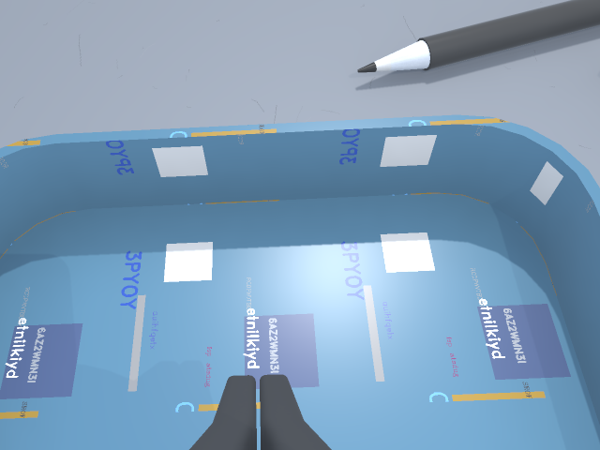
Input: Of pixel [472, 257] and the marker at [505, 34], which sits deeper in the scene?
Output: marker at [505, 34]
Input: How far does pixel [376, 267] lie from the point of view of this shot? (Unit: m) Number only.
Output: 0.202
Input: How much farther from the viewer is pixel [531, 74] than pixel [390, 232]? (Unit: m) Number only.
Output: 0.049
